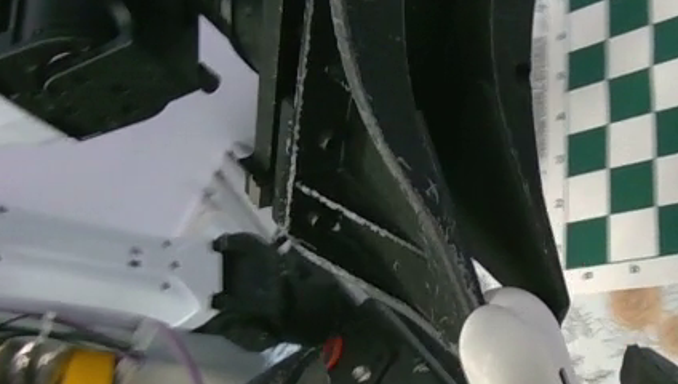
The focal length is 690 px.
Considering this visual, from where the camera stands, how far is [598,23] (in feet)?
1.806

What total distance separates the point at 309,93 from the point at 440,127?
5.6 cm

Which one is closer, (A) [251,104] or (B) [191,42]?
(B) [191,42]

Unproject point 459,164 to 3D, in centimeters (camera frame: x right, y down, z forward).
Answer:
(4.1, -1.0, 23.5)

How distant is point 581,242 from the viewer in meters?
0.501

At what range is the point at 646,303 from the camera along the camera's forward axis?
0.448 metres

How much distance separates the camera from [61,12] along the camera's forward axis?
0.940 ft

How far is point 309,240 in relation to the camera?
231mm

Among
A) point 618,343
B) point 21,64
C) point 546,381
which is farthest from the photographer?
point 618,343

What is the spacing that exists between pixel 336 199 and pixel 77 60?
13.3 centimetres

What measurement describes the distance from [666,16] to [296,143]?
40.7 centimetres

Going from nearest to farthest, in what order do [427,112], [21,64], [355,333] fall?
[427,112] → [21,64] → [355,333]

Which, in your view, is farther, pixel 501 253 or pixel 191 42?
pixel 191 42

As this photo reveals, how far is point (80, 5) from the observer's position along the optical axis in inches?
11.28

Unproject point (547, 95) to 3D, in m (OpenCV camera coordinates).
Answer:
(0.174, -0.081, 0.567)

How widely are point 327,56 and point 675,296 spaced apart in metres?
0.345

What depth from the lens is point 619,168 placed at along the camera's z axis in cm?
49.5

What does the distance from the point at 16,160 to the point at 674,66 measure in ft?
2.178

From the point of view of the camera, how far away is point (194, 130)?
35.02 inches

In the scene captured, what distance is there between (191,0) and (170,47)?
0.067ft

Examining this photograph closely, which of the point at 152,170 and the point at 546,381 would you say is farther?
the point at 152,170

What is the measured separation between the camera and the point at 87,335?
913mm

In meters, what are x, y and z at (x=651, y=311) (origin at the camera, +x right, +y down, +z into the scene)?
(0.215, 0.081, 0.443)
